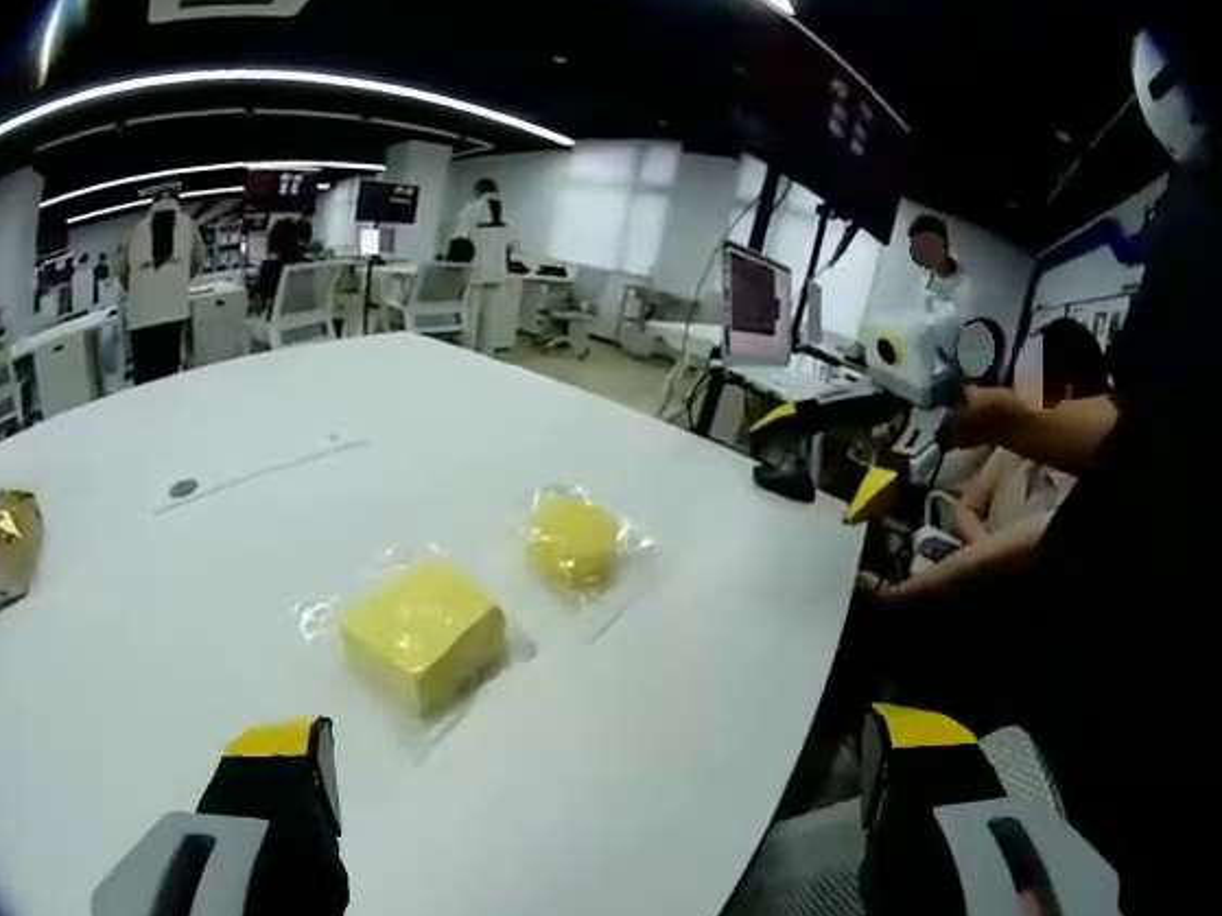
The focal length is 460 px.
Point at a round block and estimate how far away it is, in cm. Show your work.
Location: (573, 538)
Edges: (527, 539), (617, 548)
Apparent span = sqrt((617 - 527)**2 + (548 - 539)**2) = 90 px
Actual span ~ 7.5 cm
Distance = focal length * actual span / apparent span = 460 * 7.5 / 90 = 38.3 cm
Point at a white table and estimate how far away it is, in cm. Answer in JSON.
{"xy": [224, 595], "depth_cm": 27.7}
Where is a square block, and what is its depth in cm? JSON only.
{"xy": [418, 630], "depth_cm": 25.9}
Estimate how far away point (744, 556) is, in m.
0.478
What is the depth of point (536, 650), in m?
0.320
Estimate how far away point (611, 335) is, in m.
5.107
